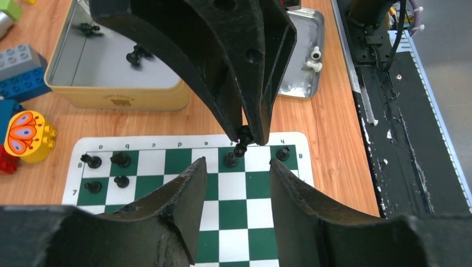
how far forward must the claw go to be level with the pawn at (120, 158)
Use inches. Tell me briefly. The pawn at (120, 158): 3.7 inches.
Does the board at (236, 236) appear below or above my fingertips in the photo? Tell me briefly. The board at (236, 236) appears below the fingertips in the photo.
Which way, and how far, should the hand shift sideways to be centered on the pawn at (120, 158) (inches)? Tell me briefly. Roughly 6.2 inches to the left for the pawn at (120, 158).
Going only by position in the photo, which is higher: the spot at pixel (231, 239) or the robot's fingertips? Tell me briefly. The robot's fingertips are higher in the photo.
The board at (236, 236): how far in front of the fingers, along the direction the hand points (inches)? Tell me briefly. Close to 0.5 inches.
